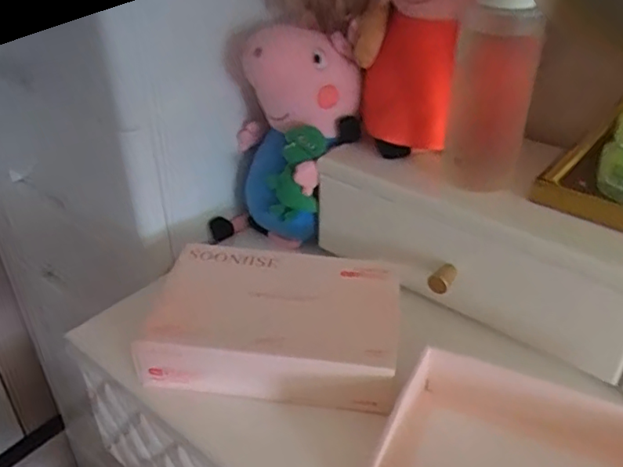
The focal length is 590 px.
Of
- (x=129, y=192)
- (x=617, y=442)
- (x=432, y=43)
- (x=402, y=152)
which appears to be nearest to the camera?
(x=617, y=442)

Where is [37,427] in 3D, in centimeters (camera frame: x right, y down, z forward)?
(-55.2, 39.0, 118.8)

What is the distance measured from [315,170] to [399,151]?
8.1 centimetres

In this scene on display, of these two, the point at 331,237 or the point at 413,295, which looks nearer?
the point at 413,295

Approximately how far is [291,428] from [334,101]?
0.959 feet

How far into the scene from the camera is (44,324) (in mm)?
1025

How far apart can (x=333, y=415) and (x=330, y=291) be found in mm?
105

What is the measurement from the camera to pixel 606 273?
1.443 feet

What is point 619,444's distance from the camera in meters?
0.417

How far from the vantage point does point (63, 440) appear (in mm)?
1195

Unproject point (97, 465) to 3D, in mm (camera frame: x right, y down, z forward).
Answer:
(-428, 464, 1183)

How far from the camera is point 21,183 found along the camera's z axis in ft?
2.646

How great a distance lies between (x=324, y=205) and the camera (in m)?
0.585

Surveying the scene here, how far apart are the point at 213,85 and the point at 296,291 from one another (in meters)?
0.308

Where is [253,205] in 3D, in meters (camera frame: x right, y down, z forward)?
(-0.063, -0.030, 0.642)

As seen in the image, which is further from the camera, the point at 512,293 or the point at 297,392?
the point at 512,293

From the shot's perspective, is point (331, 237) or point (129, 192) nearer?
point (331, 237)

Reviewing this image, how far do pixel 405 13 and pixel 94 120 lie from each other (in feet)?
1.016

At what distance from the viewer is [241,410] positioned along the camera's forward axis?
479 millimetres

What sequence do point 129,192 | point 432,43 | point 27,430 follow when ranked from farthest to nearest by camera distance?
point 27,430 → point 129,192 → point 432,43

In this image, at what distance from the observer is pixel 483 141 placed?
485mm

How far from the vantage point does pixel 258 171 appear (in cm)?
60.9

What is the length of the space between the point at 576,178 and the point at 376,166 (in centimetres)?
17.2
